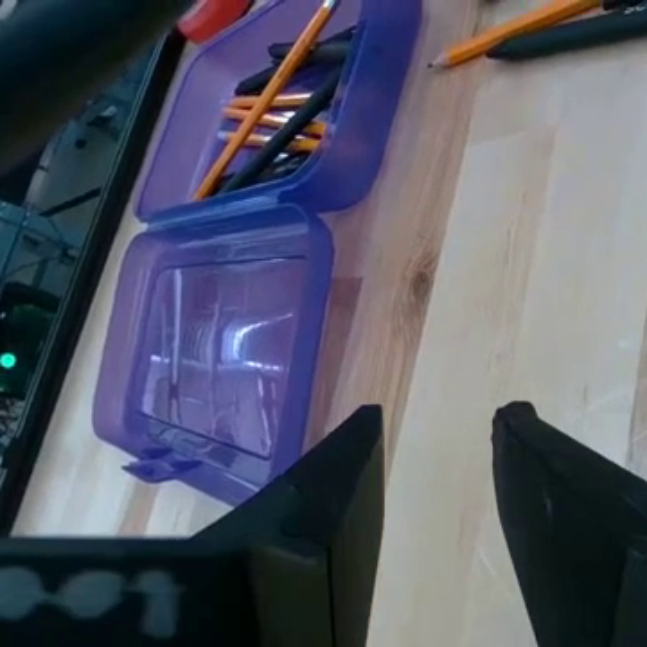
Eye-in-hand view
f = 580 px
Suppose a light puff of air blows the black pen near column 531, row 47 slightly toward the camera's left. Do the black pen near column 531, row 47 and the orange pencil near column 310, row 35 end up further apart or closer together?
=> closer together
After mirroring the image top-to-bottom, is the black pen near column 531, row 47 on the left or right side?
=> right
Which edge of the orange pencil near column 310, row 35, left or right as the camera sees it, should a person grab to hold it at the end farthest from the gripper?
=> left
